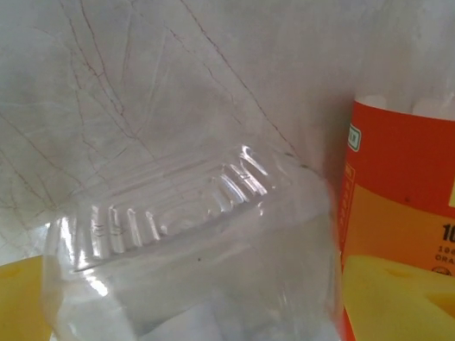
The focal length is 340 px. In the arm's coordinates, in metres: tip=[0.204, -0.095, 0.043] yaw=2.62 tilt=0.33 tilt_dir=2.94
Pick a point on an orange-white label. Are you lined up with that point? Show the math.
Orange-white label: at (409, 209)
Spot straight below the gripper: (179, 229)
Offset right in the image ≈ 0.052 m
Offset up in the image ≈ 0.017 m
Image right, in the arm's axes = (cos(yaw), sin(yaw)) = (cos(2.62), sin(2.62)) = (-0.867, 0.498)
Image up, in the arm's axes = (-sin(yaw), cos(yaw)) = (-0.498, -0.867)
Move = offset right · image right + offset up · image up = 0.052 · (-0.867, 0.498) + 0.017 · (-0.498, -0.867) = (-0.054, 0.011) m
New position = tip + move = (0.204, -0.095) + (-0.054, 0.011) = (0.150, -0.084) m
Distance to move = √((-0.054)² + 0.011²) = 0.055 m
Lined up (within 0.02 m)? 0.055 ≥ 0.02, so no
